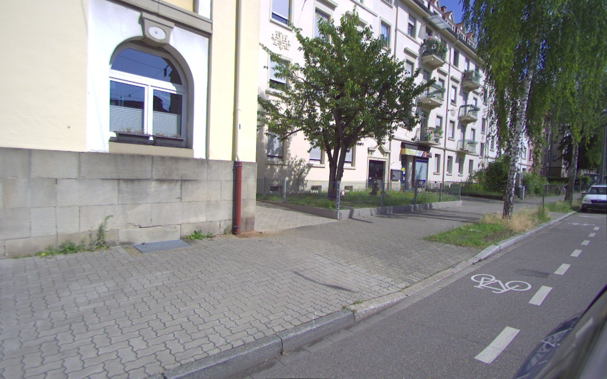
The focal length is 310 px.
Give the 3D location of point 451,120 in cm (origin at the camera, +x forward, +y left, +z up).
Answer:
(2904, -1407, 585)

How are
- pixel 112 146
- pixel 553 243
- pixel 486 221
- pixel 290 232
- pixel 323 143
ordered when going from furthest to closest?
pixel 323 143 > pixel 486 221 > pixel 553 243 > pixel 290 232 > pixel 112 146

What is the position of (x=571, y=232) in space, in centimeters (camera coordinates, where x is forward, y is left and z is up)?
(984, -852, -140)

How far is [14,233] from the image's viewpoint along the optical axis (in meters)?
4.43

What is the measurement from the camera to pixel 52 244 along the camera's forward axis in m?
4.73

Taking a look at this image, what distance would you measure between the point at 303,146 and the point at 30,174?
42.2 feet

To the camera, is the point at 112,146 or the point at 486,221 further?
the point at 486,221

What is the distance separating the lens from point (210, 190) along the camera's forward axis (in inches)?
254

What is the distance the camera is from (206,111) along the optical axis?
255 inches

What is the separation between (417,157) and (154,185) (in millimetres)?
22368

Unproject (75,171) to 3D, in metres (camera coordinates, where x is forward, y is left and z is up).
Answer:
(4.86, 3.48, 0.21)

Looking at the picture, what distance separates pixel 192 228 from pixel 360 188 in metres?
13.2

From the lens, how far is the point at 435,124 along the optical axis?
2690cm

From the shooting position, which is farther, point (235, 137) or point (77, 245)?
point (235, 137)

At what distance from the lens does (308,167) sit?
16917 millimetres

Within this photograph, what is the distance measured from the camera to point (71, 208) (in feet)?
16.0

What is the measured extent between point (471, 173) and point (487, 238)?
94.6ft

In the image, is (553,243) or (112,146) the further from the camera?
(553,243)

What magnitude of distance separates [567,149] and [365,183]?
65.5 metres

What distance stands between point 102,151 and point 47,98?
101 cm

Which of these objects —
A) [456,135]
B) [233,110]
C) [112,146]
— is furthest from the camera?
[456,135]

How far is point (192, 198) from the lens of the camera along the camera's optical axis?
6194 millimetres

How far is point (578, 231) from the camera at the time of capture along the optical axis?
1002 centimetres
